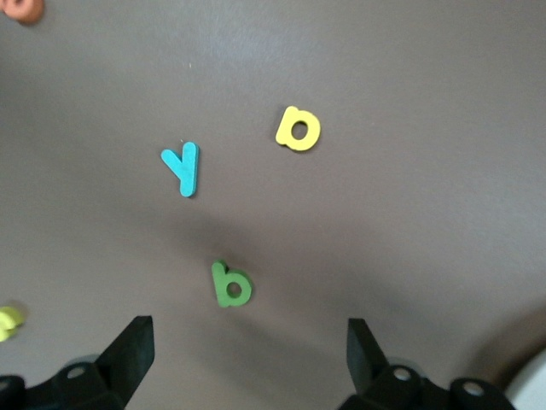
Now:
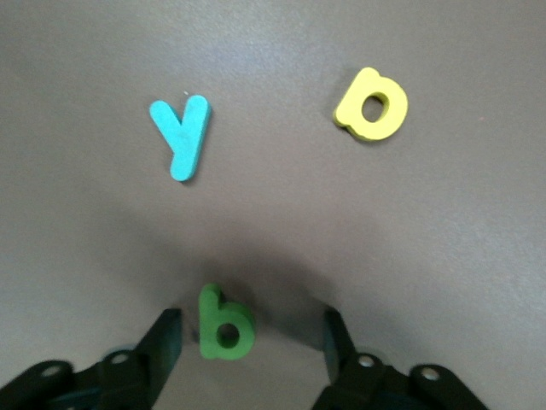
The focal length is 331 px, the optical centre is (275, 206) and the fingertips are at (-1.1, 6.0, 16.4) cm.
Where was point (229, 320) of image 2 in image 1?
[233, 279]
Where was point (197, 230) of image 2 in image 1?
[203, 226]
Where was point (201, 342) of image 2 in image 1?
[218, 297]
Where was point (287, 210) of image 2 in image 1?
[258, 204]
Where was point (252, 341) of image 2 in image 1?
[250, 291]
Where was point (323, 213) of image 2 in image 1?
[282, 202]
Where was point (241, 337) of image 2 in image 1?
[243, 290]
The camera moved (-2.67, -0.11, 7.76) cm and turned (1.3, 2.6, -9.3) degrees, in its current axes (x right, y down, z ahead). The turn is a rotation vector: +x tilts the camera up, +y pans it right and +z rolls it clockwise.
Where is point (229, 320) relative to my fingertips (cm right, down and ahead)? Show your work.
Match in image 1: (233, 279)
Lens distortion: small
With the camera's turn undone = (233, 279) rotated by (-1.3, -2.6, 9.3) degrees = (205, 278)
Disparity in y = 278 - 320 = -42 px
Pixels from centre = 278 - 206 = 72 px
Depth = (focal length · move down - pixels from centre · move ahead) / disparity = (331 · (-0.11) - 72 · 7.76) / (-42) = (-36.41 - 558.72) / (-42) = -595.13 / (-42) = 14.2 cm
Right of the camera = (x - centre x) · depth / focal length = (229 - 275) · 14.2 / 331 = -2.0 cm
Down from the camera = (y - centre y) · depth / focal length = (320 - 206) · 14.2 / 331 = 4.9 cm
From the fingertips = (right, down, depth) - fingertips = (-2.0, 4.9, 14.2) - (-1.1, 6.0, 16.4) = (-0.9, -1.1, -2.2) cm
Between the fingers? maybe
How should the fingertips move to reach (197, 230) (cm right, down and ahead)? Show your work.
Match in image 1: (203, 226)
Lens distortion: small
With the camera's turn undone = (203, 226) rotated by (-1.3, -2.6, 9.3) degrees = (184, 221)
Disparity in x = 184 - 197 = -13 px
Pixels from centre = 184 - 275 = -91 px
Depth = (focal length · move right - pixels from centre · move ahead) / disparity = (331 · (-2.67) - (-91) · 7.76) / (-13) = (-883.77 - (-706.16)) / (-13) = -177.61 / (-13) = 13.7 cm
Right of the camera = (x - centre x) · depth / focal length = (197 - 275) · 13.7 / 331 = -3.2 cm
Down from the camera = (y - centre y) · depth / focal length = (230 - 206) · 13.7 / 331 = 1.0 cm
From the fingertips = (right, down, depth) - fingertips = (-3.2, 1.0, 13.7) - (-1.1, 6.0, 16.4) = (-2.1, -5.0, -2.7) cm
Between the fingers? no
